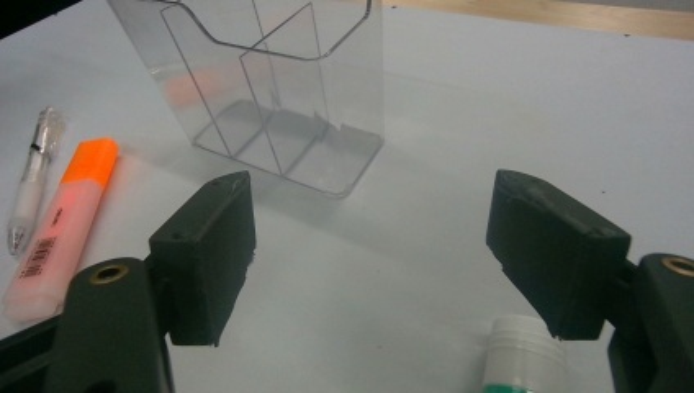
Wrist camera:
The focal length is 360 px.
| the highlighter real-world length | 12.0 centimeters |
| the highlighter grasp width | 2.4 centimeters |
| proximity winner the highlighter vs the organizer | the organizer |
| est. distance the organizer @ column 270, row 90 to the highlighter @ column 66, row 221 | 13.9 centimeters |
